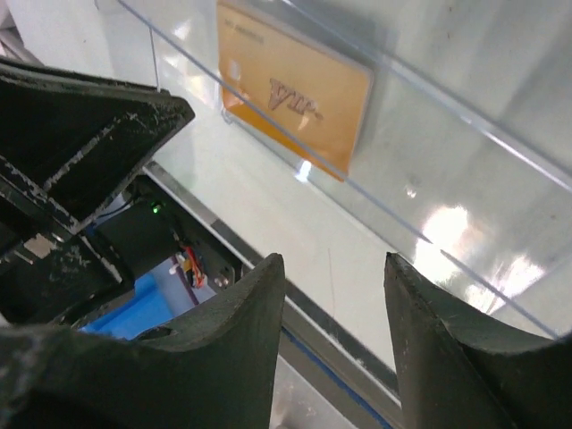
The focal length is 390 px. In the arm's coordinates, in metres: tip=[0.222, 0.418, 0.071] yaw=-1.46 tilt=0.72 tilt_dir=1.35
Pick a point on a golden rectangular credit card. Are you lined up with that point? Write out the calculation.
Golden rectangular credit card: pixel (294, 78)
Going straight down, the gripper lands at: (408, 196)
Error right in the picture ≈ -0.059 m
Error up in the picture ≈ 0.046 m
Picture right, in the arm's axes = (cos(yaw), sin(yaw)) = (cos(-1.46), sin(-1.46)) = (0.111, -0.994)
Picture up, in the arm's axes = (-sin(yaw), cos(yaw)) = (0.994, 0.111)
Move = error right * picture right + error up * picture up = -0.059 * (0.111, -0.994) + 0.046 * (0.994, 0.111) = (0.039, 0.064) m
Target = tip + move = (0.222, 0.418) + (0.039, 0.064) = (0.261, 0.482) m
Length of the move = sqrt(0.039^2 + 0.064^2) = 0.075 m
Lined up (within 0.02 m)? 0.075 >= 0.02, so no
